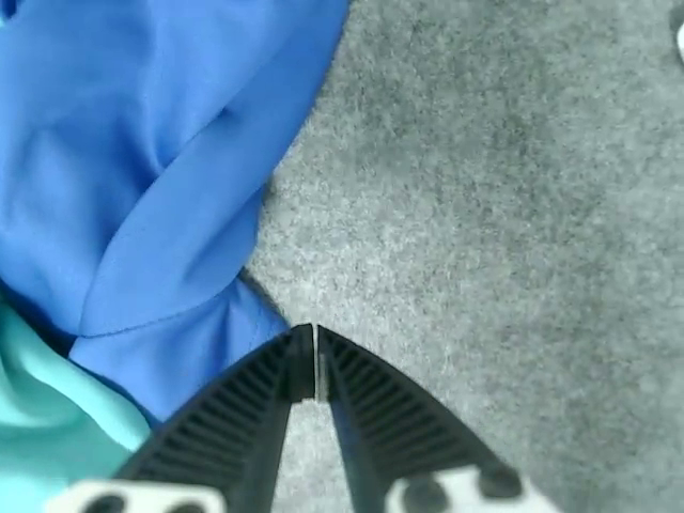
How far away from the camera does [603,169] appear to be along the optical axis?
18.3cm

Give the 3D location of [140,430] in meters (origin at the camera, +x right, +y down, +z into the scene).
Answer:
(-0.073, 0.063, 0.176)

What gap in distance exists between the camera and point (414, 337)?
0.660 ft

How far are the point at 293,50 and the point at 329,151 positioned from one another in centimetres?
4.0

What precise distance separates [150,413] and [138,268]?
5.9 cm

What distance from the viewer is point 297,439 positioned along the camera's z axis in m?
0.214

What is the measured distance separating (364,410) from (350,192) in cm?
10.8

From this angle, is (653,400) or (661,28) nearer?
(661,28)

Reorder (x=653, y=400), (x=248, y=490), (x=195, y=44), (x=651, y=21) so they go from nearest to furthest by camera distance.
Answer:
(x=248, y=490) < (x=195, y=44) < (x=651, y=21) < (x=653, y=400)

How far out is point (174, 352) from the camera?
169 mm

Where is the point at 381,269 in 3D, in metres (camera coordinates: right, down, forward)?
(0.016, 0.005, 0.195)

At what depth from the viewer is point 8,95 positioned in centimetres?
13.9

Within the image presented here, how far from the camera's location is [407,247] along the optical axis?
0.192 metres

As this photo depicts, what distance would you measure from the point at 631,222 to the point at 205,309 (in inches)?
6.41

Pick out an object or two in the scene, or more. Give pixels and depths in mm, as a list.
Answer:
- crumpled blue shirt [140,160]: 167 mm

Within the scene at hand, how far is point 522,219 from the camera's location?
188 mm

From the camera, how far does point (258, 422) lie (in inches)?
3.67
